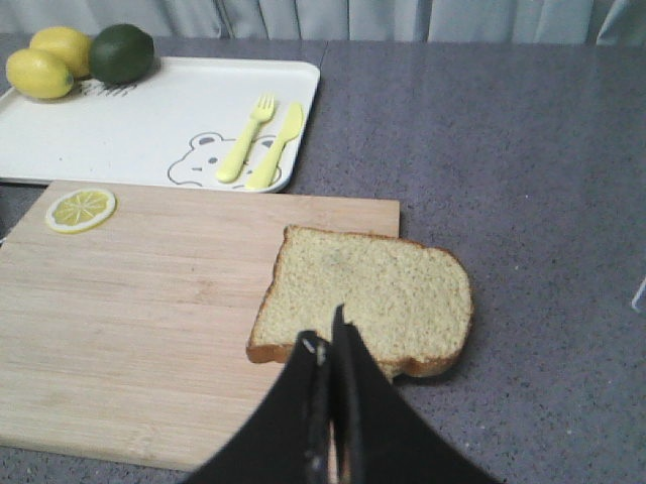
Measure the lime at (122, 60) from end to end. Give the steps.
True span: about 6.9 cm
Edges: (122, 24), (122, 83)
Apparent span = 83 - 24 = 59 px
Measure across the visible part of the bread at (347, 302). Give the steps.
True span: about 13.8 cm
Edges: (267, 293), (470, 316)
Apparent span = sqrt((470 - 267)^2 + (316 - 293)^2) = 204 px
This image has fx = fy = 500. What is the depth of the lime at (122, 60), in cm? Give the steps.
Depth = focal length * true span / apparent span = 500 * 6.9 / 59 = 58.5 cm
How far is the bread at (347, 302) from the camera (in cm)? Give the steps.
Depth = focal length * true span / apparent span = 500 * 13.8 / 204 = 33.8 cm
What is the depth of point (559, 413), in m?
0.314
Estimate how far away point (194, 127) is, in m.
0.558
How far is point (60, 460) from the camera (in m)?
0.306
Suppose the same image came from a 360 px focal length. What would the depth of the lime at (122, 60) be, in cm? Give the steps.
Depth = focal length * true span / apparent span = 360 * 6.9 / 59 = 42.1 cm
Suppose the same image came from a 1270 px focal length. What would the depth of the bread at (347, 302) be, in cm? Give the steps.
Depth = focal length * true span / apparent span = 1270 * 13.8 / 204 = 85.9 cm
